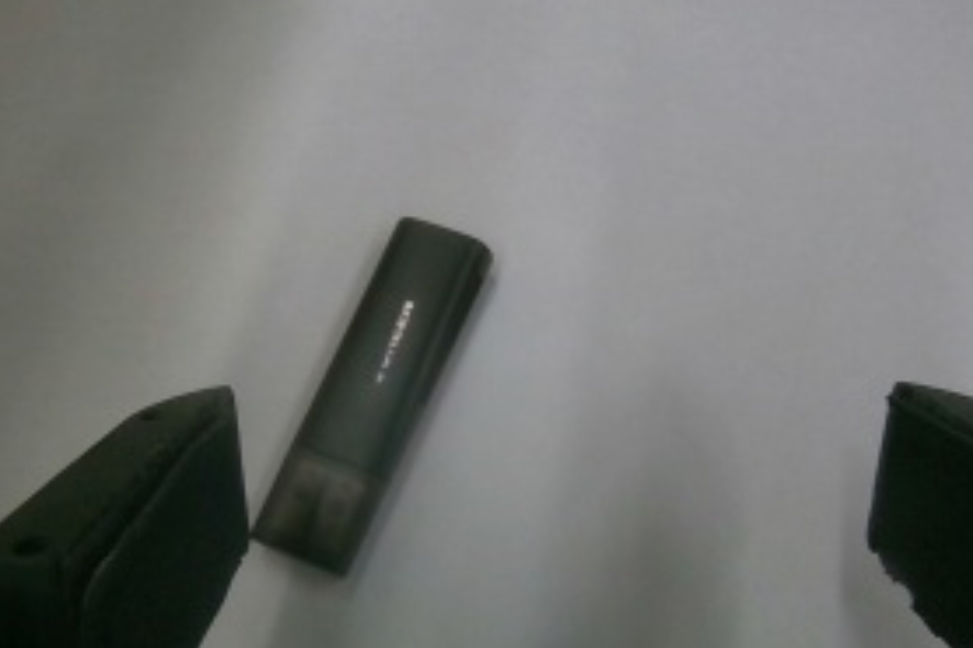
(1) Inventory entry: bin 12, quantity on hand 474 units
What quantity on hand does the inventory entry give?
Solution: 474 units
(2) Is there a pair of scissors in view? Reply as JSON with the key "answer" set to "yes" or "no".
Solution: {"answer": "no"}
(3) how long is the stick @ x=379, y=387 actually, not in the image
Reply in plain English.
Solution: It's about 2.4 in long.
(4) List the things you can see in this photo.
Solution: dark USB stick, two gripper fingers, pale surface
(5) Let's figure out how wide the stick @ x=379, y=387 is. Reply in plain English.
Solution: Close to 0.7 in.
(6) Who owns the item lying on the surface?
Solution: I can't tell from the photo who owns it.
